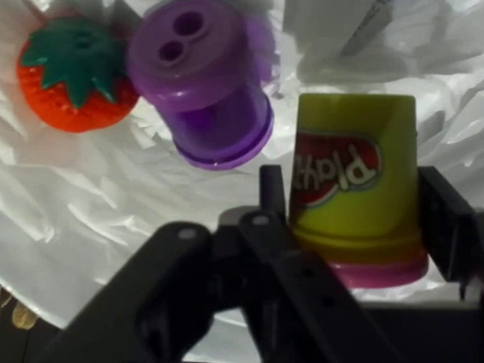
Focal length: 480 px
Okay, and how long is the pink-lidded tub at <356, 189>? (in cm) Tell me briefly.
Looks like 5.5 cm.
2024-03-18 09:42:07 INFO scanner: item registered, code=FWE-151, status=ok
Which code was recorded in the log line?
The recorded code was FWE-151.
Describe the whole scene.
A black gripper holds a yellow Play-Doh tub with a pink lid over a crumpled white plastic surface. Beside it are a purple container with two holes in its top and a red, tomato-like object with a green leafy top.
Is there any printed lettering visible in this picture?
Yes, there is printed lettering visible.
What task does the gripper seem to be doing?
Picking up or placing a tub
